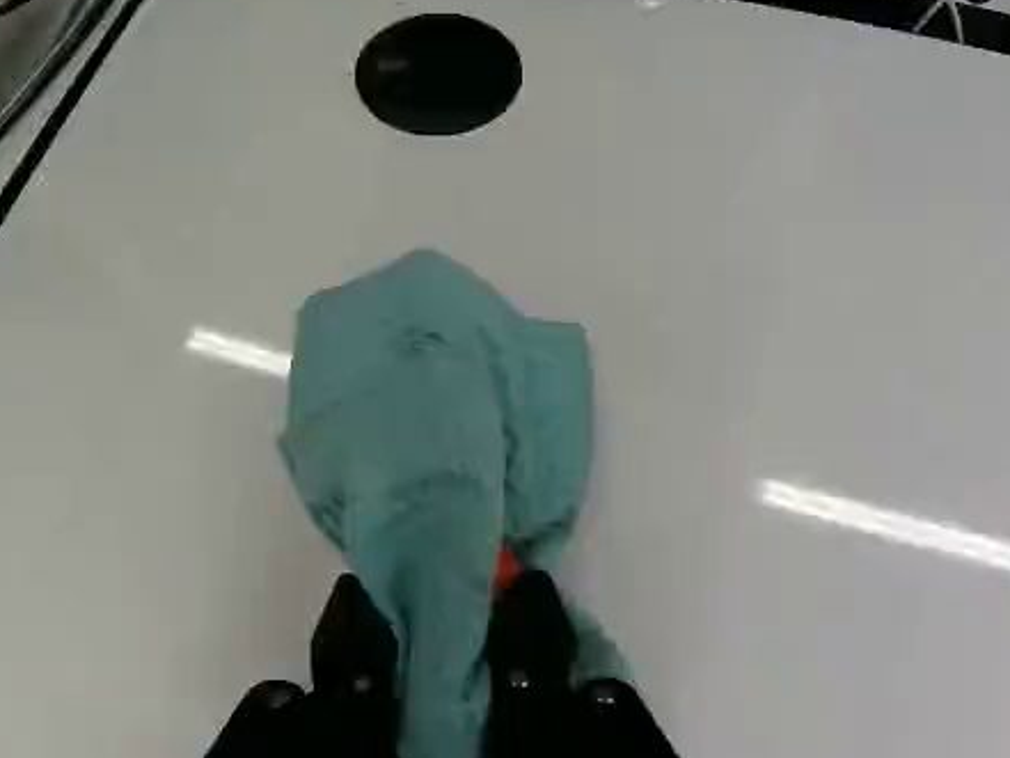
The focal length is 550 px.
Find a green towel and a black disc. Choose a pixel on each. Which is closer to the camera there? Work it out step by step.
Green towel: pixel (422, 408), depth ≈ 14.4 cm
Black disc: pixel (440, 76), depth ≈ 27.9 cm
Comparison: 14.4 < 27.9
Closer: green towel
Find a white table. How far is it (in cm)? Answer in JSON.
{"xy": [784, 740], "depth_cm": 17.9}
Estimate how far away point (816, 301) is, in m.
0.23
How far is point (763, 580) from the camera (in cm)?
19.7
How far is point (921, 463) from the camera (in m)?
0.21
